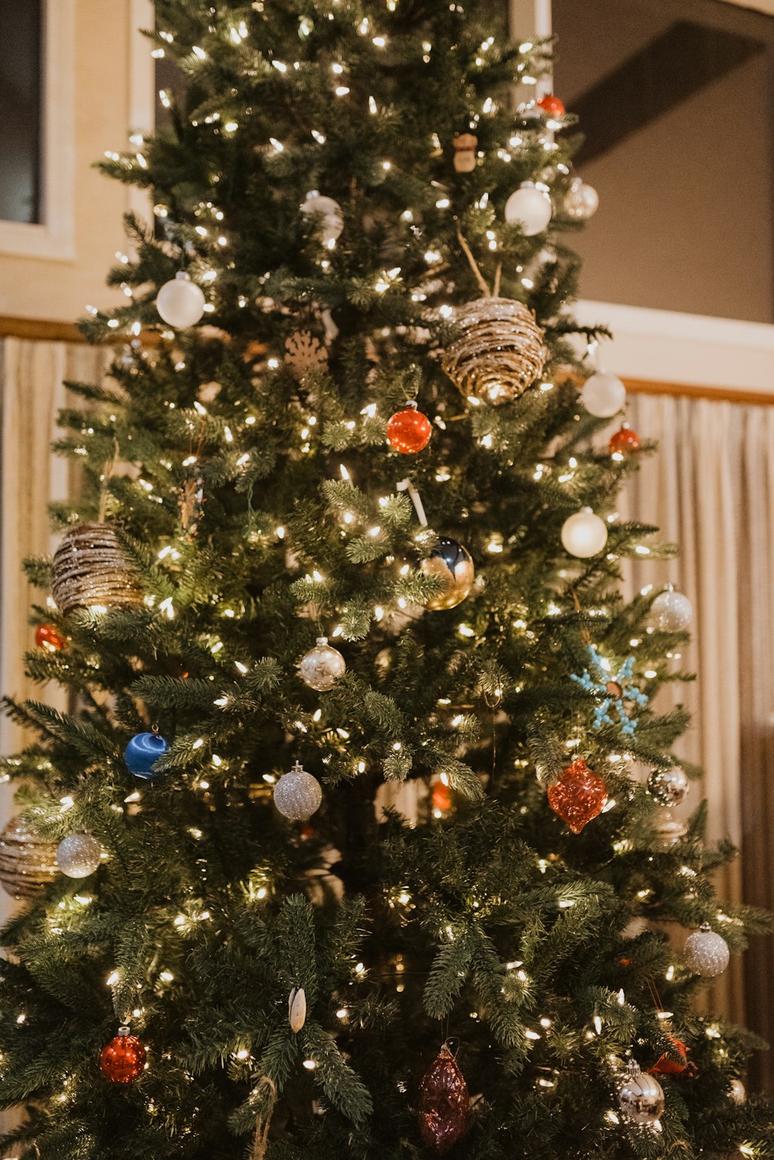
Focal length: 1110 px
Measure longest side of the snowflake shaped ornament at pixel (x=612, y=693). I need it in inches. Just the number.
4.8
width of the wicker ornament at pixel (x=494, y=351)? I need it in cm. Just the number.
11.9
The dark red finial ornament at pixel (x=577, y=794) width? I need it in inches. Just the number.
2.6
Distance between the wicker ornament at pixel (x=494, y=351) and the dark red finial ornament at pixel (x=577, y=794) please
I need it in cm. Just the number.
54.9
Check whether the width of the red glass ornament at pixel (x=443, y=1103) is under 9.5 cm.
Yep
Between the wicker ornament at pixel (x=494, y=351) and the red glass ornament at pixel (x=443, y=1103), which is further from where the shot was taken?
wicker ornament
